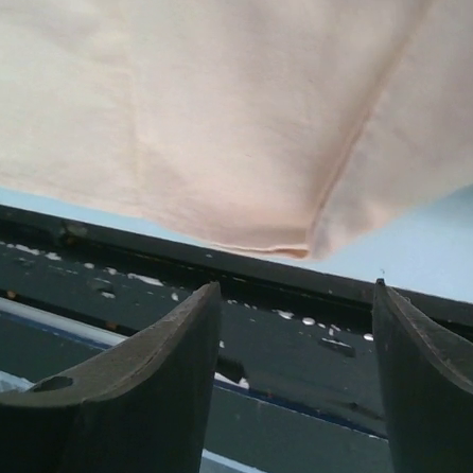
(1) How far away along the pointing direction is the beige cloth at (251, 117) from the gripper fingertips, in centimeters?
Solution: 9.5
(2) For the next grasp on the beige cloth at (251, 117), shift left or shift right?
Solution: left
